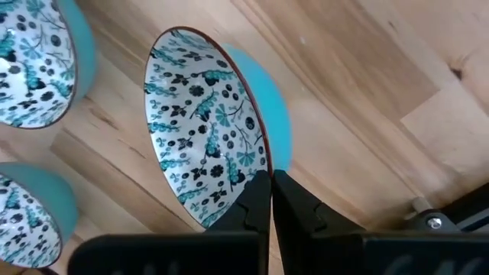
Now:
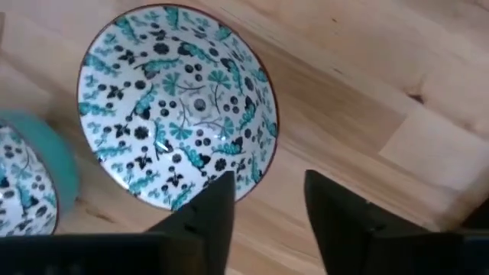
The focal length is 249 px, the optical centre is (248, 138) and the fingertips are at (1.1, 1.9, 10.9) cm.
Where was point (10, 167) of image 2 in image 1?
[19, 41]
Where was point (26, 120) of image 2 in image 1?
out of view
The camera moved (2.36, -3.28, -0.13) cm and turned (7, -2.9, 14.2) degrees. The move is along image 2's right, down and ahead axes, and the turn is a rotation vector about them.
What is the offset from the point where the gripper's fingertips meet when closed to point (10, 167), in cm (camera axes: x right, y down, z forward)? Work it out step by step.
In image 1: (19, 41)
Lens distortion: small
Corrected for the turn = (19, 41) rotated by (-7, 2.9, -14.2) degrees = (35, 130)
Parallax in y = 130 - 167 = -37 px
Pixels from centre = 130 - 138 = -8 px
Depth = (focal length · move down - pixels from centre · move ahead) / parallax = (249 · (-3.28) - (-8) · (-0.13)) / (-37) = (-816.72 - 1.04) / (-37) = -817.76 / (-37) = 22.1 cm
Right of the camera ≈ -21.5 cm
Down from the camera ≈ 2.7 cm
Offset = (right, down, depth) - fingertips = (-21.5, 2.7, 22.1) - (1.1, 1.9, 10.9) = (-22.6, 0.8, 11.2) cm
Would the fingertips close on that exact spot? no
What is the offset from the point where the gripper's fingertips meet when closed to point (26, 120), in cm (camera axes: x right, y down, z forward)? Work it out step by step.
In image 1: out of view, so can't triangulate
Estimated depth ≈ 18.4 cm
Right of the camera ≈ -16.7 cm
Down from the camera ≈ -1.3 cm
Offset = (right, down, depth) - fingertips = (-16.7, -1.3, 18.4) - (1.1, 1.9, 10.9) = (-17.8, -3.2, 7.5) cm
Would the fingertips close on that exact spot? no
